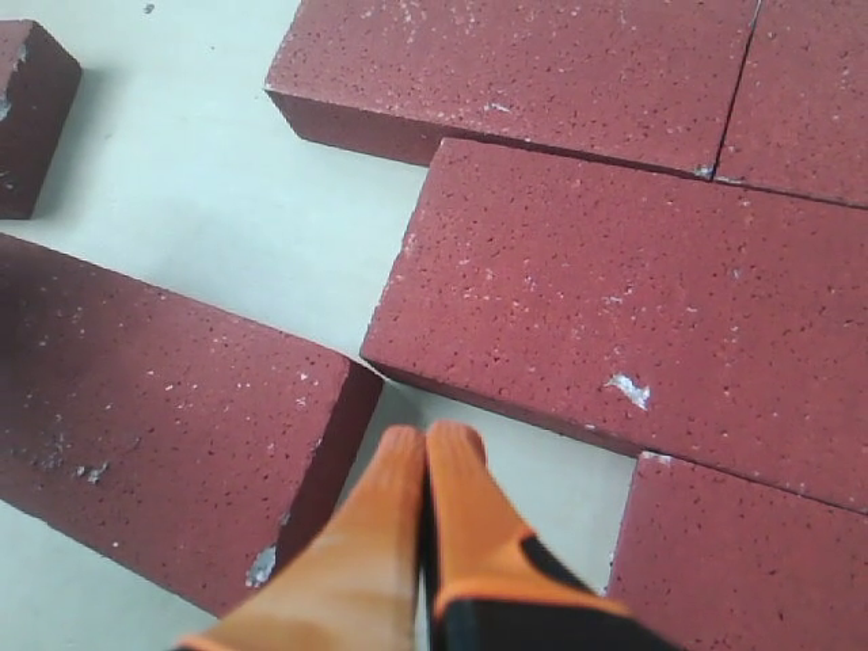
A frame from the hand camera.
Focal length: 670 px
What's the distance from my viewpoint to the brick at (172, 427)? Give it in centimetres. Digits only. 30.8
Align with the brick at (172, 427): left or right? left
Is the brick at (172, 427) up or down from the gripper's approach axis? down
